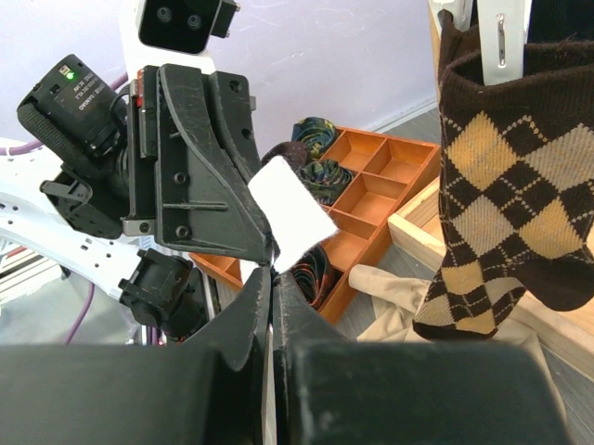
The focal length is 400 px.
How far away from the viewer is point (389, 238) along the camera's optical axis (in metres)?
0.576

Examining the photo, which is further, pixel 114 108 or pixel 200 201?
pixel 114 108

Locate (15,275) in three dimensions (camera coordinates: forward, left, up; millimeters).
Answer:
(848, 621, -118)

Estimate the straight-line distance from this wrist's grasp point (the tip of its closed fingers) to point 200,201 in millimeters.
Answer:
82

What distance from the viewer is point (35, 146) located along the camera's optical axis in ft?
1.209

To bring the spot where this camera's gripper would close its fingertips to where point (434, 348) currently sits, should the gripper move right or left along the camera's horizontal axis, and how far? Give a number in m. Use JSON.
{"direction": "right", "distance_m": 0.022}

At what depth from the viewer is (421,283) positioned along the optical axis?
50.2 cm

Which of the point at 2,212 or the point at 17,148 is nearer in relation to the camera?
the point at 17,148

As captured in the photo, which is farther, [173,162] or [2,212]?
[2,212]

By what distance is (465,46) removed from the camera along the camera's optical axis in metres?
0.215

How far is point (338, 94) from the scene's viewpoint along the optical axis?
0.773 m

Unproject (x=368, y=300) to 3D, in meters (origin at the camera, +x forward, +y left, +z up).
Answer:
(0.537, -0.095, -0.104)

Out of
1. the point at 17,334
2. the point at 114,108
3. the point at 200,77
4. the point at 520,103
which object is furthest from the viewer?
the point at 17,334

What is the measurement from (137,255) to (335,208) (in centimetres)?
28.9

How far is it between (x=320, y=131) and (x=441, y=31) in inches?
20.13

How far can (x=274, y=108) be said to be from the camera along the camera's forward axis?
0.757 metres

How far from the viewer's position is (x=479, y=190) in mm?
231

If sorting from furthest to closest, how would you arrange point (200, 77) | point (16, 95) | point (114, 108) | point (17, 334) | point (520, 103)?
1. point (17, 334)
2. point (16, 95)
3. point (114, 108)
4. point (200, 77)
5. point (520, 103)

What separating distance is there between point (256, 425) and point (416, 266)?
1.699 ft

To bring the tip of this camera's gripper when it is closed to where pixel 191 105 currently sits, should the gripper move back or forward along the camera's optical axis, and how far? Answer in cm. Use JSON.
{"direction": "forward", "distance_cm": 6.2}

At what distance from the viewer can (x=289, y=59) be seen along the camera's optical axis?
70.4cm

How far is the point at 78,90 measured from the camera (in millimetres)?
256

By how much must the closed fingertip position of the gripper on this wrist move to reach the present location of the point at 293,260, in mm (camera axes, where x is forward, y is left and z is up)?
(17, -9, 4)

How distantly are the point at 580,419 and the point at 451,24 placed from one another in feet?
1.259

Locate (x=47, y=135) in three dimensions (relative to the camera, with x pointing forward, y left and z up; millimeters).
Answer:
(264, 169, 59)

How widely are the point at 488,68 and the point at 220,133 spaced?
13.2 cm

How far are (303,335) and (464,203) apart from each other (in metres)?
0.191
